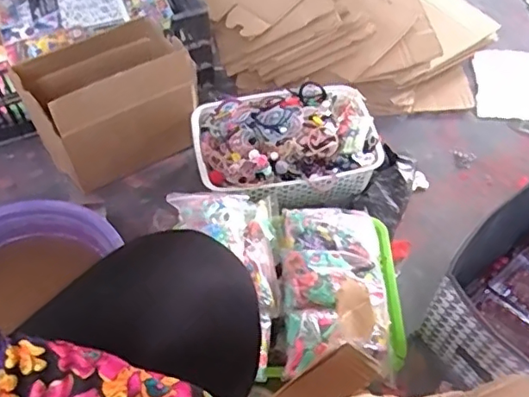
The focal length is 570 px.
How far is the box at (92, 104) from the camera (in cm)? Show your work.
Edge pixels: (38, 134), (195, 64)
Actual span ≈ 28.5 cm
Span in the image = √((195 - 38)² + (134 - 64)²) = 172 px
Depth = focal length × actual span / span in the image = 570 × 28.5 / 172 = 94.4 cm
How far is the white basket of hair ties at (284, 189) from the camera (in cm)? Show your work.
Edge pixels: (195, 160), (381, 143)
Actual span ≈ 30.8 cm
Span in the image = √((381 - 195)² + (160 - 143)²) = 187 px
Depth = focal length × actual span / span in the image = 570 × 30.8 / 187 = 93.9 cm
